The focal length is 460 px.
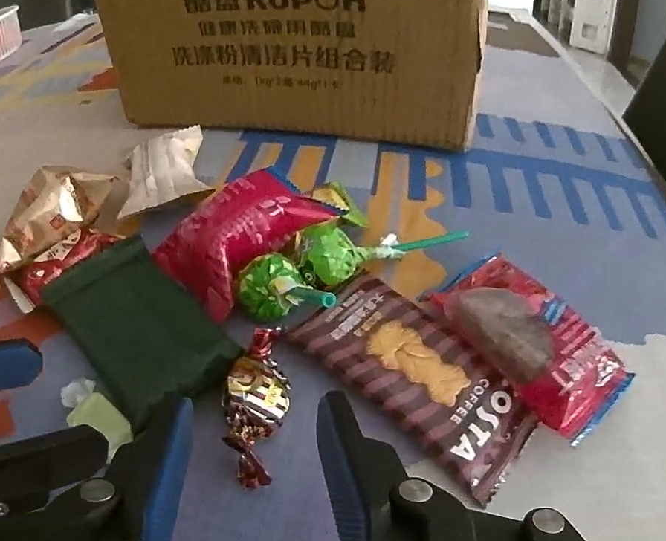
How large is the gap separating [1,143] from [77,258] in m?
0.234

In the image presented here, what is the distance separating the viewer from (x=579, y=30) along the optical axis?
9.007ft

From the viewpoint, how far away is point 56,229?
0.179 m

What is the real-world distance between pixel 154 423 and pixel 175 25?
0.231 m

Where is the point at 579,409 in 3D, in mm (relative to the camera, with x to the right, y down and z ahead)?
(81, 43, 128)

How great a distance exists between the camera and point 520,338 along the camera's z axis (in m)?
0.147

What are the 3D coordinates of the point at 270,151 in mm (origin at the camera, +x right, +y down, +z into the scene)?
(-36, -71, 265)

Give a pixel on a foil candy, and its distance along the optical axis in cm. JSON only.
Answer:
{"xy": [257, 405], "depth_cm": 13.3}

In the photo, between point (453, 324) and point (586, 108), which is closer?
point (453, 324)

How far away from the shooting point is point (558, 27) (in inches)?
123.24

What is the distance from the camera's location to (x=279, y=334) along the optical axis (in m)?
0.169

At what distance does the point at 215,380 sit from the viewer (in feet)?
0.495

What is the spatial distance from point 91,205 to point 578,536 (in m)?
0.211

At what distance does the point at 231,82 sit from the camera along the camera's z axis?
255mm

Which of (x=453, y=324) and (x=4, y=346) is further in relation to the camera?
(x=453, y=324)

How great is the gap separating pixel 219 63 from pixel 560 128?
239mm

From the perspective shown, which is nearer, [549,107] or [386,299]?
[386,299]

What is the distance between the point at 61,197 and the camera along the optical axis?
6.96 inches
